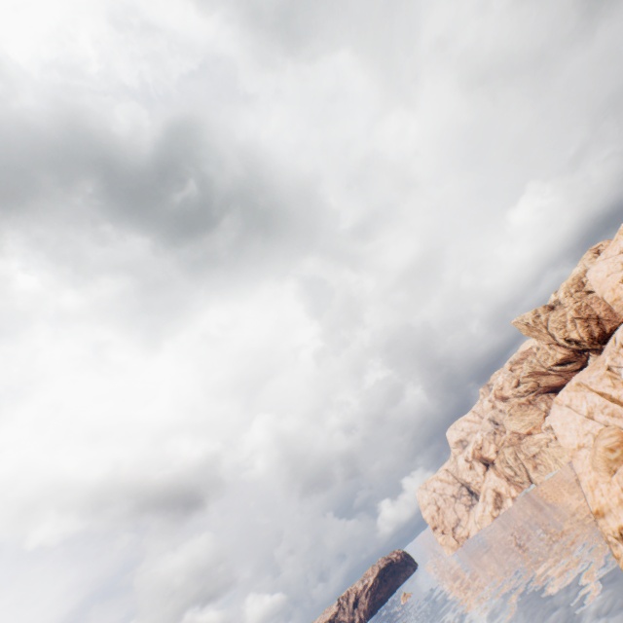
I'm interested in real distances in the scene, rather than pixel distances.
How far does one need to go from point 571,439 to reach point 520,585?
4320cm

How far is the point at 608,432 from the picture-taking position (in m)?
37.3

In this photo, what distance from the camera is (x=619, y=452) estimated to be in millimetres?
36375

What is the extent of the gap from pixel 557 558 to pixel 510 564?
2103 cm

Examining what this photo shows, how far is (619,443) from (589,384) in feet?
22.7

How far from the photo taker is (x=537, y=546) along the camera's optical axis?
237 feet

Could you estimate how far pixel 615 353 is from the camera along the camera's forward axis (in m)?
34.7

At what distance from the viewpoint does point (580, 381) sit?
39719mm

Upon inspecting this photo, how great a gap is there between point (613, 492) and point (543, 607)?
93.7 ft

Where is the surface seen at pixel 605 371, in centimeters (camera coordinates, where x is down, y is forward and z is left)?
(691, 3597, -3400)

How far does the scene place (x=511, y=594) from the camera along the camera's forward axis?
62.2 metres

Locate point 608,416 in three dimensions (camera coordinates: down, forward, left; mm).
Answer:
(12598, 37500, -35801)

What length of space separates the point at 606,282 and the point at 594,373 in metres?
13.0

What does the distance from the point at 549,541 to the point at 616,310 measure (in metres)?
62.7

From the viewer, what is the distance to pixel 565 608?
45.4 meters

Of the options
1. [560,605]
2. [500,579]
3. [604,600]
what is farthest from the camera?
[500,579]

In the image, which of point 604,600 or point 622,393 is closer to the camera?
point 622,393

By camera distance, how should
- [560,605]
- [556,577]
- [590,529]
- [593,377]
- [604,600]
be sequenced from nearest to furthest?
[593,377], [604,600], [560,605], [556,577], [590,529]

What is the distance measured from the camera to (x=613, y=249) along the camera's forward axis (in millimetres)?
43812

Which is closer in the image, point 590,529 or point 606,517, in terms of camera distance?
point 606,517

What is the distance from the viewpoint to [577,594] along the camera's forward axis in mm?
46062

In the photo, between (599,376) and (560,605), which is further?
(560,605)

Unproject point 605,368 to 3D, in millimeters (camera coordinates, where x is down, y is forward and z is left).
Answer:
(6587, 36031, -34061)
